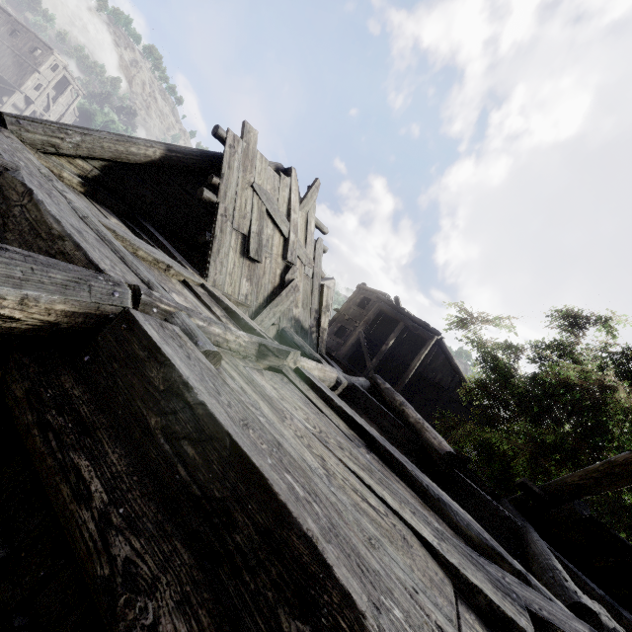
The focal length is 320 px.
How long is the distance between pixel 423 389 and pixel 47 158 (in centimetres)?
2265

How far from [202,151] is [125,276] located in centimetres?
531

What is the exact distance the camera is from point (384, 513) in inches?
80.7

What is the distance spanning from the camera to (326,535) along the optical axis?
4.09ft

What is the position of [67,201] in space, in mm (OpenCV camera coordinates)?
(-2408, -1106, 3064)

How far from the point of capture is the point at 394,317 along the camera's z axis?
22734mm

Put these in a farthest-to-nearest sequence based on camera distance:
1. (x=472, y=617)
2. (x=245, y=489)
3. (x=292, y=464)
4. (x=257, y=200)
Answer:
(x=257, y=200) > (x=472, y=617) > (x=292, y=464) > (x=245, y=489)

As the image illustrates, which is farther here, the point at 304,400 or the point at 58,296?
the point at 304,400

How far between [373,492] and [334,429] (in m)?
0.93

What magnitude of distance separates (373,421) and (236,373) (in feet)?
18.4

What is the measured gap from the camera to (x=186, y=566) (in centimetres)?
121

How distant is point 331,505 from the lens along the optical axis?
1.49 metres

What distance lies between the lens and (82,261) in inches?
76.8

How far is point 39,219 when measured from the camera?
2.30 m

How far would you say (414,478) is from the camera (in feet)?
10.7

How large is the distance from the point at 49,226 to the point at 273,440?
2172 mm

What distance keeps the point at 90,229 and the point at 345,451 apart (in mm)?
2854

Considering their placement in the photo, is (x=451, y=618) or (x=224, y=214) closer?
(x=451, y=618)

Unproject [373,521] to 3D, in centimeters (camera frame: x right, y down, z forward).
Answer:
(35, 124, 190)

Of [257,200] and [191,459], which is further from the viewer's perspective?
[257,200]

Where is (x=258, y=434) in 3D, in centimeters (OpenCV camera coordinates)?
(-28, 58, 154)

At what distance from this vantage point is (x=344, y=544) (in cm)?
129

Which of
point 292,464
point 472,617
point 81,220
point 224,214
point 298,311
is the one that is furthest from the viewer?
point 298,311
